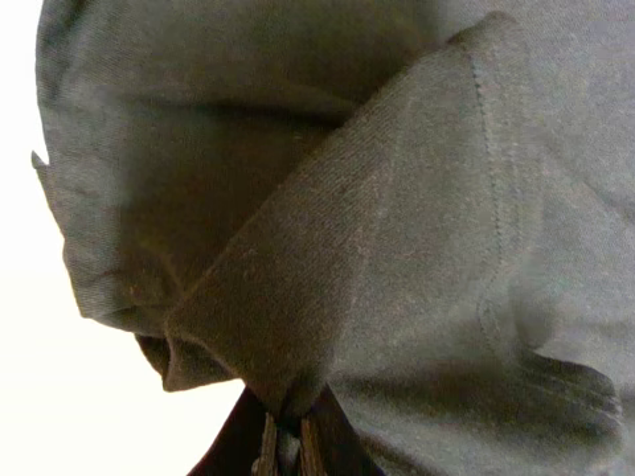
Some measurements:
**How far away does pixel (8, 72) sit from the point where this was shot?**
About 4.7 inches from the camera.

**Looking at this photo, what's the depth of pixel (310, 49)?**
5.1 inches from the camera.

**From this vantage point, how far off is pixel (16, 286)?**
I'd say 5.7 inches.

**what is distance between pixel (310, 49) and pixel (8, 72)**
Estimated: 3.6 inches.

**How far off is pixel (199, 36) from whoever took this picture?**
Somewhere near 4.8 inches.

**Find the distance between pixel (24, 255) and the camera.**
I'd say 5.6 inches.

**Depth estimate for pixel (208, 90), please.**
5.0 inches.

